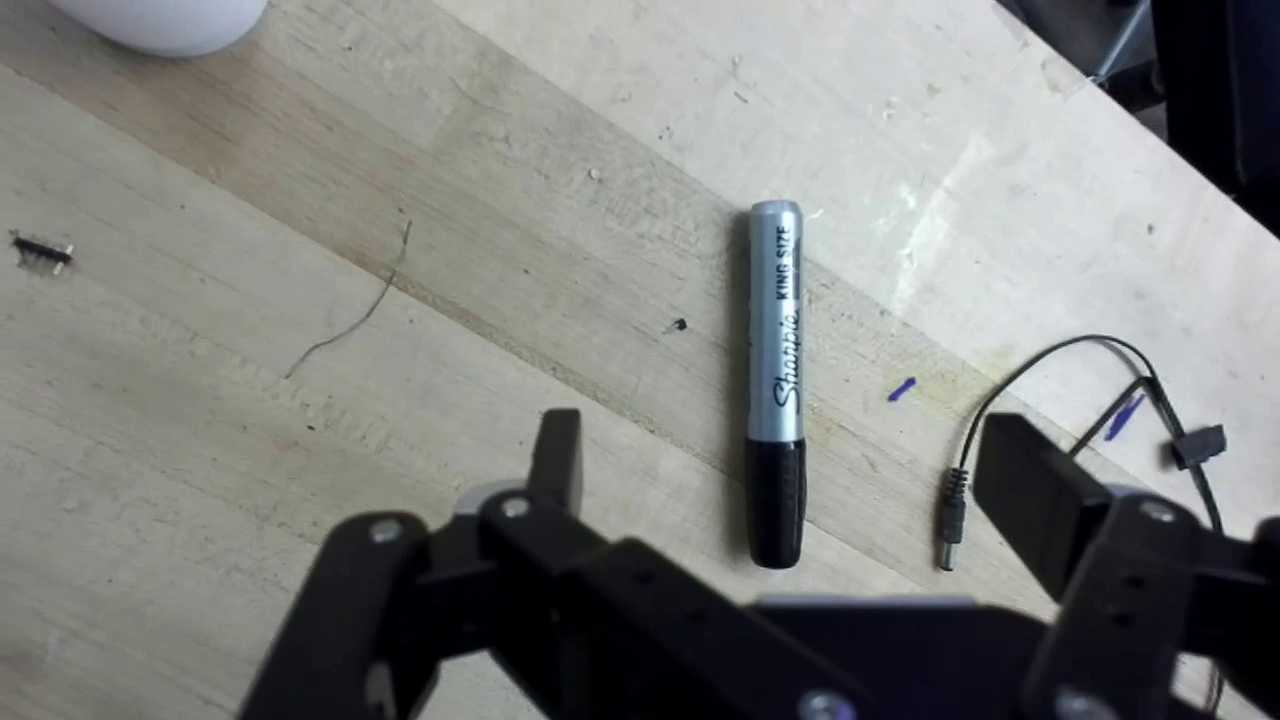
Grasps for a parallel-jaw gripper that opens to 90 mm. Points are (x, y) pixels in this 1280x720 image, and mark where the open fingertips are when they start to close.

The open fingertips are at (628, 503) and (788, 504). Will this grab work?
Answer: No

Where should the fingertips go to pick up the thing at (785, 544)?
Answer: [[719, 390], [813, 384]]

